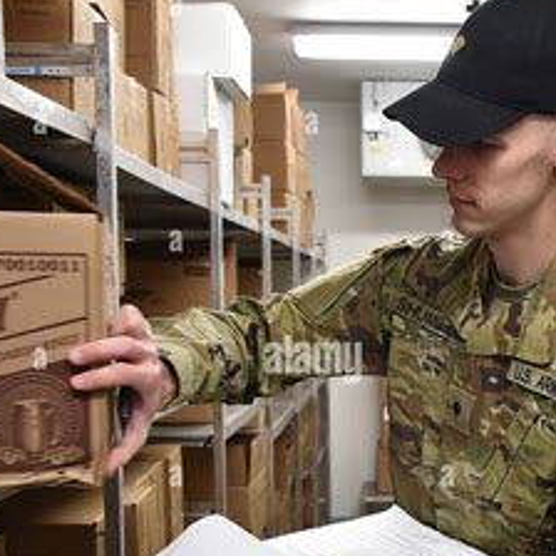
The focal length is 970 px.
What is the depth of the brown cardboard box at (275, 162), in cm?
410.2
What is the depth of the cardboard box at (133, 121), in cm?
187.5
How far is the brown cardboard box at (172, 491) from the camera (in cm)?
214.5
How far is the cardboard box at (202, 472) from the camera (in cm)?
306.6
